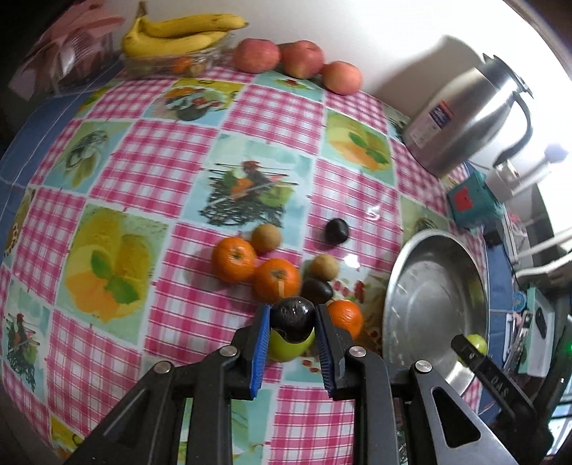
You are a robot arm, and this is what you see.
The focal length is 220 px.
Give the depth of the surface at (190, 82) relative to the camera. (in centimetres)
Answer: 24.1
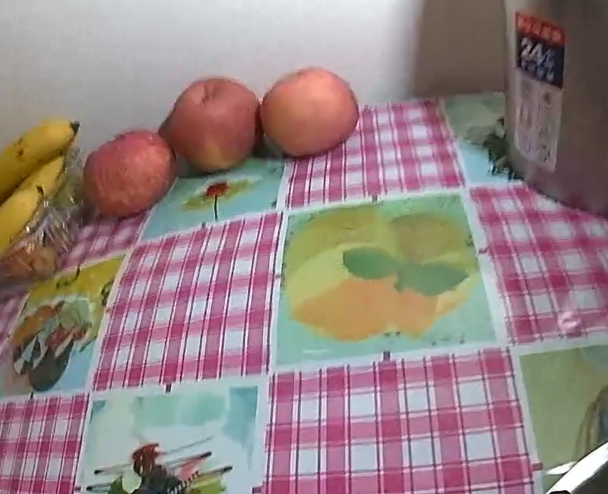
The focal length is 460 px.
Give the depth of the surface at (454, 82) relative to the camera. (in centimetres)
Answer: 37.3
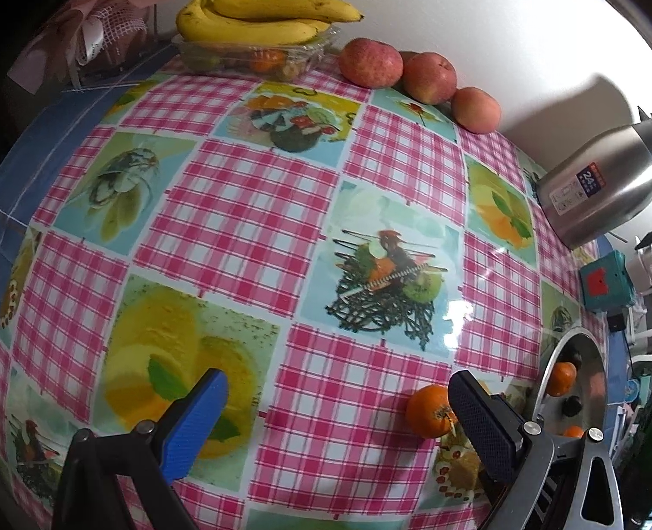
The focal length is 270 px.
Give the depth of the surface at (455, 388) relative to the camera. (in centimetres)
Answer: 9.5
